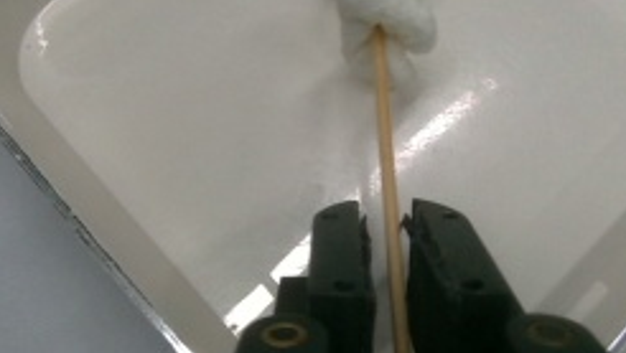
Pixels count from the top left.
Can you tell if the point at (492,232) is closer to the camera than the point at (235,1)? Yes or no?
Yes
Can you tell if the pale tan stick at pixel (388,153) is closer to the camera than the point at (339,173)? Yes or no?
Yes
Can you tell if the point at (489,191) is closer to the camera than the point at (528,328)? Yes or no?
No
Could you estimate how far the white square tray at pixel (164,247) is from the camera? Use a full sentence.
The camera's distance to the white square tray at pixel (164,247) comes out to 11.5 cm.
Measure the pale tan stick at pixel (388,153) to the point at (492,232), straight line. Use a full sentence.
Measured in 3D, the distance from the pale tan stick at pixel (388,153) to the point at (492,232) is 3.4 cm.
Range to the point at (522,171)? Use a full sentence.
Relative to the camera, the point at (522,171) sits at a depth of 12.4 cm.
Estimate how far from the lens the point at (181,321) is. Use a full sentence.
The point at (181,321) appears at a camera distance of 10.5 cm.
